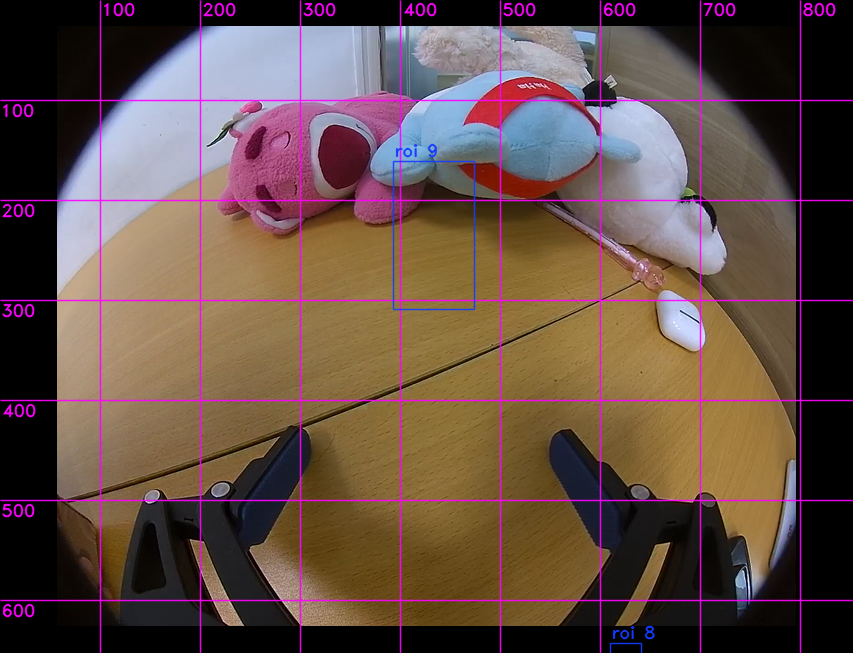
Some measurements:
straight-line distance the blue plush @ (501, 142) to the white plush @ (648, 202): 16.2 centimeters
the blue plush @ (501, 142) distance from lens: 13.5 centimeters
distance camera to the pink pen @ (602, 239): 24.2 centimeters
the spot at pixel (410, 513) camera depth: 11.5 centimeters
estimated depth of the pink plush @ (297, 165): 19.9 centimeters
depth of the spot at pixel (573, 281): 21.2 centimeters
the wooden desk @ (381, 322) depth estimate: 18.3 centimeters
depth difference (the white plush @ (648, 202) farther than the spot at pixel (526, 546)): 7.0 centimeters
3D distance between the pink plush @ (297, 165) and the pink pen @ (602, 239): 31.0 centimeters
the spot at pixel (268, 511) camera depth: 7.3 centimeters
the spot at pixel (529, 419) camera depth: 14.3 centimeters
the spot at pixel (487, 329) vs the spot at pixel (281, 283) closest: The spot at pixel (487, 329)
